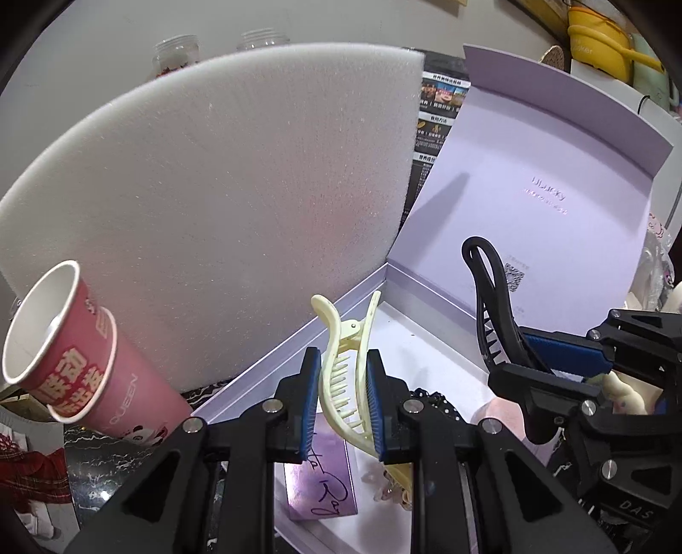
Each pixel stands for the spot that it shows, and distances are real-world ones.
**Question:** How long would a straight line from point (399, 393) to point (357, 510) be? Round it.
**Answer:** around 15cm

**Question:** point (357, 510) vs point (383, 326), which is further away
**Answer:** point (383, 326)

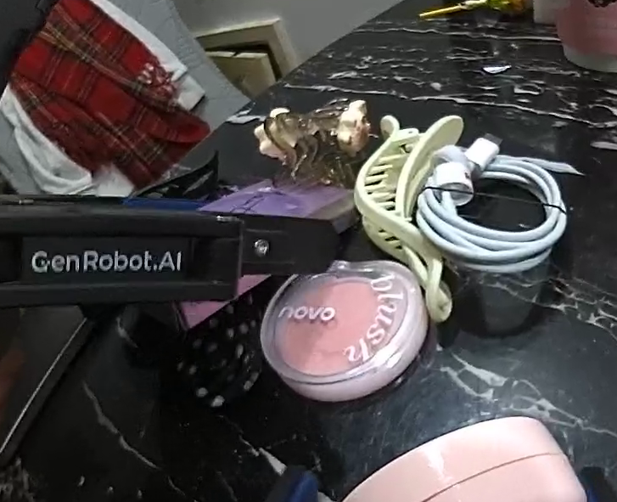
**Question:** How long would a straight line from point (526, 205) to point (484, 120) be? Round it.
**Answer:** around 7cm

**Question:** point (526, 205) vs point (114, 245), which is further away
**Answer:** point (526, 205)

